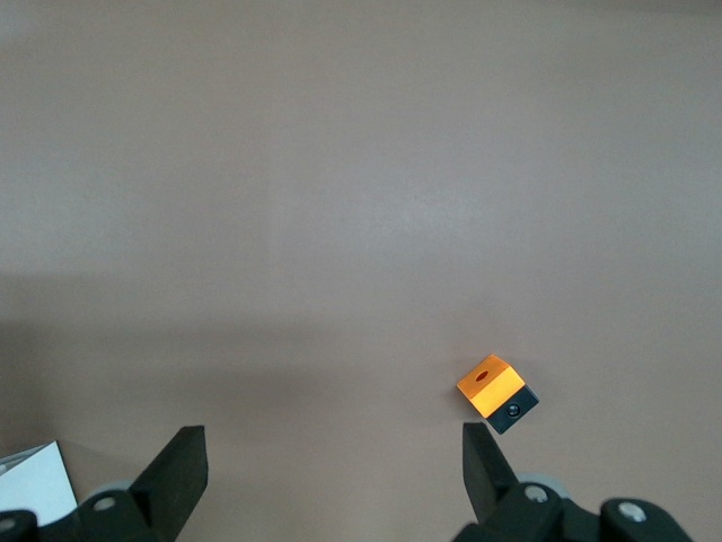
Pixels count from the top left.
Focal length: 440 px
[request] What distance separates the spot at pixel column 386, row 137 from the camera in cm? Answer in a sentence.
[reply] The camera is 62.8cm from the spot at pixel column 386, row 137.
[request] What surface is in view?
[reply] A plain, smooth greyish-beige surface
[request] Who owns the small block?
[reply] I can't tell who owns it from the photo.
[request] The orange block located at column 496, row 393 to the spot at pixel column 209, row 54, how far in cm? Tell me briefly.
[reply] 61.2cm or so.
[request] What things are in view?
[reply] An orange and black block, a white angular object, and black gripper fingers
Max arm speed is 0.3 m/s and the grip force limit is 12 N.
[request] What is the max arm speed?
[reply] 0.3 m/s
